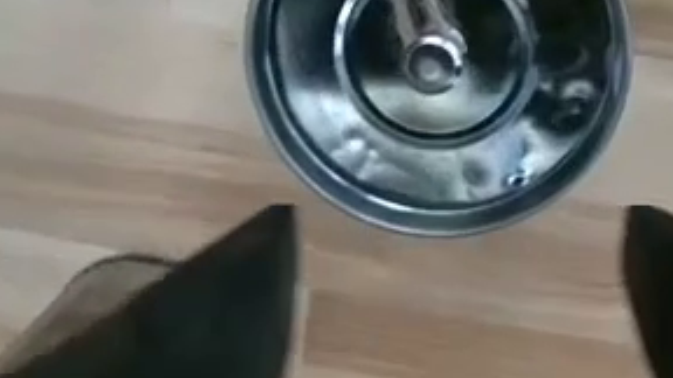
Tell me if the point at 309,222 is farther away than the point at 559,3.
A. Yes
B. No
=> A
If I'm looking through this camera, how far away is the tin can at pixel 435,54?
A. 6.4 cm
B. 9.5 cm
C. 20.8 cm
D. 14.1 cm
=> D
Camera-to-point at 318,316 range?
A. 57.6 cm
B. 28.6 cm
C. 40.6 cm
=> B
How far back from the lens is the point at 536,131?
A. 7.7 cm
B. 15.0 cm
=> B
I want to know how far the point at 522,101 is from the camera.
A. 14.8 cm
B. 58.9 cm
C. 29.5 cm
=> A
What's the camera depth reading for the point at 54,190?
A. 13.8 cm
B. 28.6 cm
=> B
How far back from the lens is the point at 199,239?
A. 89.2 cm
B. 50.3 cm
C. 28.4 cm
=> C
